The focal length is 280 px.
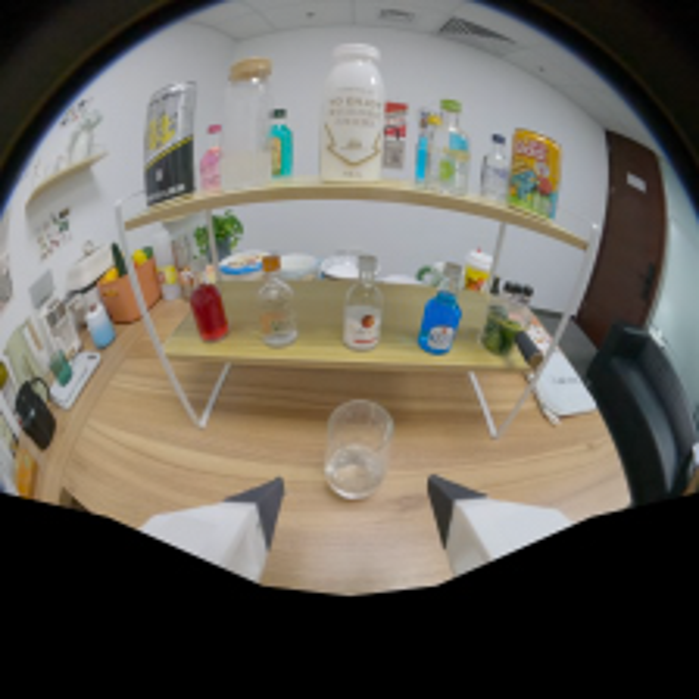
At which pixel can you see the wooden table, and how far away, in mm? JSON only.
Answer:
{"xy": [188, 454], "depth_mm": 338}

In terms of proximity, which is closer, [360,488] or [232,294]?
[360,488]

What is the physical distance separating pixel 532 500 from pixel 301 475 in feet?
1.122

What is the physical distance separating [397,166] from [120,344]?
191.7 cm

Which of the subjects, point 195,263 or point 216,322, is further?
point 216,322

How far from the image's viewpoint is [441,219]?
1.826 m

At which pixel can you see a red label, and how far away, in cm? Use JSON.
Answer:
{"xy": [363, 310], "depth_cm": 26.0}

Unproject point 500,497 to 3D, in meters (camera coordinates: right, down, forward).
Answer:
(0.214, 0.207, 0.300)

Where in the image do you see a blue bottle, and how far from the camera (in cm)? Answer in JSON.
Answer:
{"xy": [441, 319], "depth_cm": 26.5}

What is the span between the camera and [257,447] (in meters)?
0.363

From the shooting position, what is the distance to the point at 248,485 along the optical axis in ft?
1.032

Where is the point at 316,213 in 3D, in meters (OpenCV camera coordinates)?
(-0.245, -1.024, 1.837)

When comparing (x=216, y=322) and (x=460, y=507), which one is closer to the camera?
(x=460, y=507)

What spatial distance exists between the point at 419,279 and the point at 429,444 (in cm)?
49.1

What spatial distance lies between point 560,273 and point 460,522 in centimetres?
290.4

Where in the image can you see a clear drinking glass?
(357, 450)

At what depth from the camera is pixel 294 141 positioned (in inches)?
57.70

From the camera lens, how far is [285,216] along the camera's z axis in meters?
1.850

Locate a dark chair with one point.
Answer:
(647, 410)

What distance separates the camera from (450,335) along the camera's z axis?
275 mm

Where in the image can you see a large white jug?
[354, 113]

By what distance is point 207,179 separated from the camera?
0.828ft

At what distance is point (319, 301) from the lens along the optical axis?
37.8 centimetres
